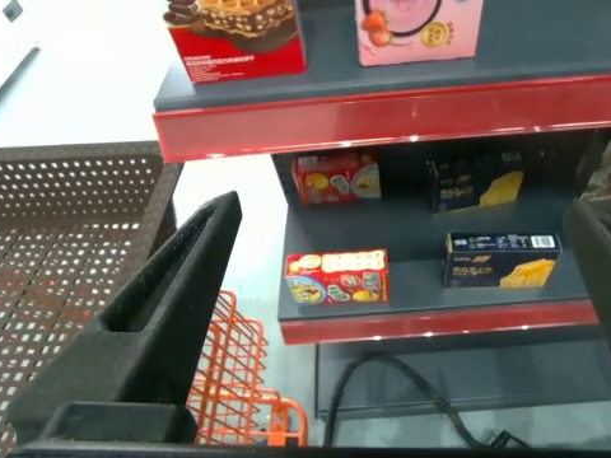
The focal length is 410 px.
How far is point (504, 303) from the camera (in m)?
0.675
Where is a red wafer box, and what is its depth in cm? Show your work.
Location: (341, 277)
Endpoints: (285, 279), (387, 275)
Apparent size = sqrt((387 - 285)^2 + (279 - 275)^2) = 102 px
Physical size: about 15.9 cm
Depth = focal length * physical size / apparent size = 410 * 15.9 / 102 = 63.9 cm
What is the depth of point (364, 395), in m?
1.063
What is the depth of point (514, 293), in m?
0.683
